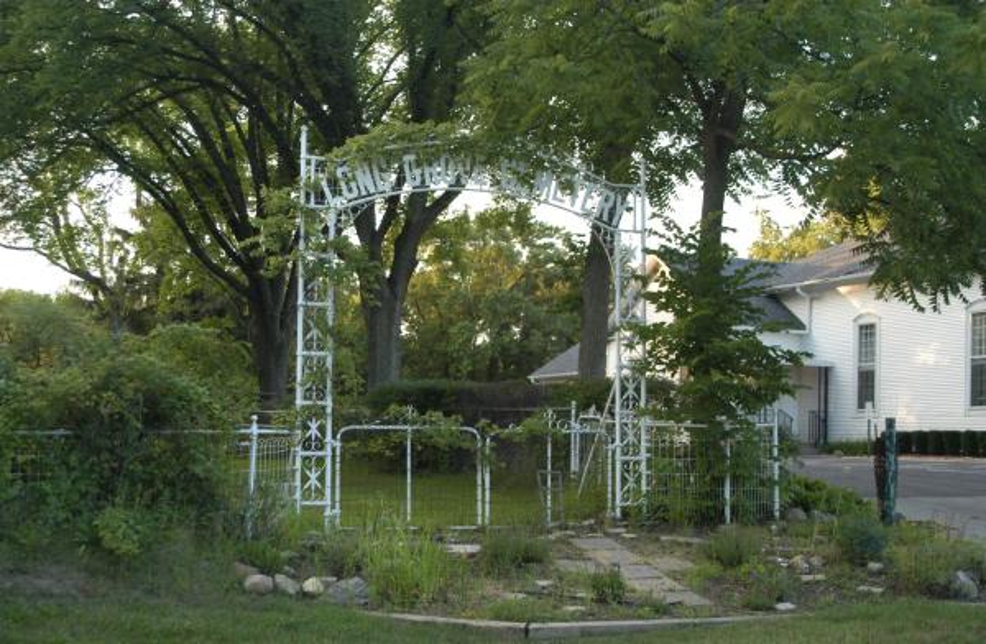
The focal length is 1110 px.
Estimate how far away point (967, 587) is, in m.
9.445
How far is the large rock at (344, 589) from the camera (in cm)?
861.7
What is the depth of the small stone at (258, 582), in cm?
851.6
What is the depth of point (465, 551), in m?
10.180
